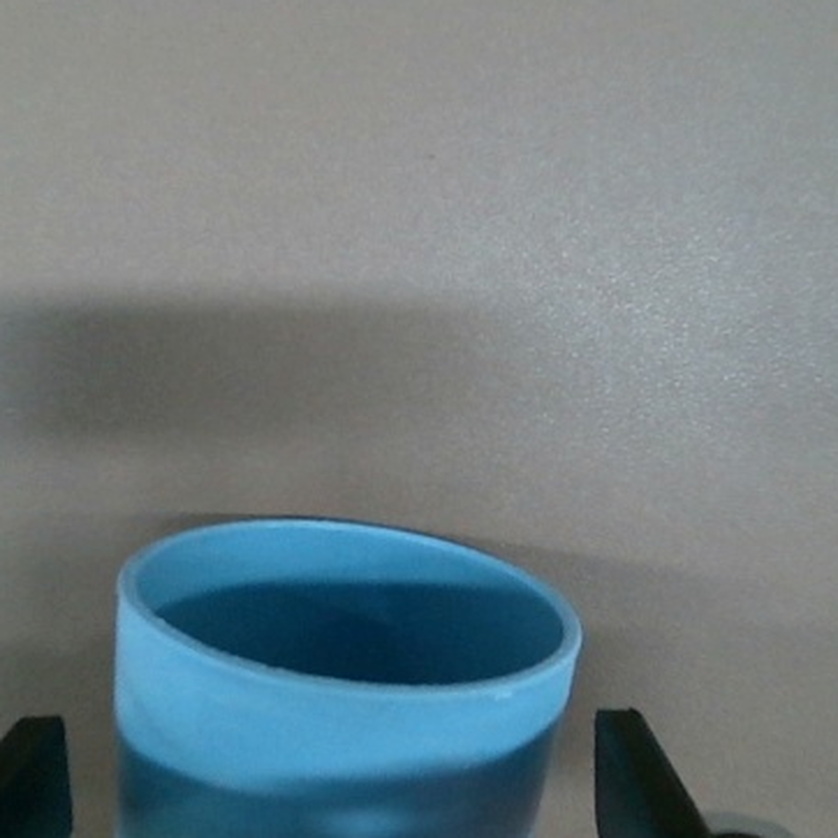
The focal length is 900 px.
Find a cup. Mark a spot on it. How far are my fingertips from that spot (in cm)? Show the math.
Where the fingertips would meet: pixel (333, 727), depth ≈ 16.4 cm
Cup: pixel (343, 688), depth ≈ 12.1 cm
Forward = object depth - fingertip depth = 12.1 - 16.4 = -4.3 cm
Right of the fingertips ≈ 0.4 cm
Down from the fingertips ≈ -2.1 cm
Total distance = √(forward² + right² + down²) = √((-4.3)² + 0.4² + (-2.1)²) = 4.8 cm
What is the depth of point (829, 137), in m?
0.181
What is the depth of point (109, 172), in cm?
18.2
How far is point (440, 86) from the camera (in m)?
0.181
